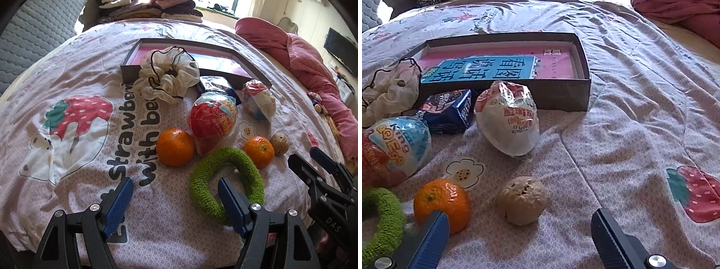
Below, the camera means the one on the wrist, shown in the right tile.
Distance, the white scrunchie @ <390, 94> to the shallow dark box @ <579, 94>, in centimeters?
Roughly 19.5cm
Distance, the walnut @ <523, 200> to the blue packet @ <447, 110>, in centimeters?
Roughly 11.7cm
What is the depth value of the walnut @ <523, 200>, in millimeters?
Roughly 152mm
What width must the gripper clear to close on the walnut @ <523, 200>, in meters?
Roughly 0.034m
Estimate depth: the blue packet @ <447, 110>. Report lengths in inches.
Roughly 8.5in
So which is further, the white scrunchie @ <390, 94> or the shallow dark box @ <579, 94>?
The shallow dark box
